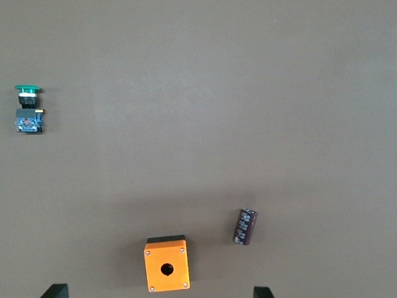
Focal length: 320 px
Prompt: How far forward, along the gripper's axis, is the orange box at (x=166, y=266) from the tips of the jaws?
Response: 37.2 centimeters more.

